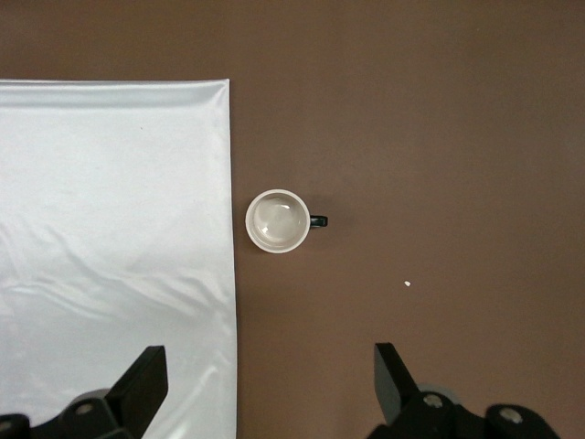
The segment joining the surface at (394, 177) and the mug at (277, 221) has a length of 215 mm.
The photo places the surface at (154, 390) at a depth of 137 mm.
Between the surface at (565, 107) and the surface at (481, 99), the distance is 152 mm.
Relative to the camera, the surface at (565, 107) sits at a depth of 614 mm.
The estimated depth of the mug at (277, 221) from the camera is 599 mm.
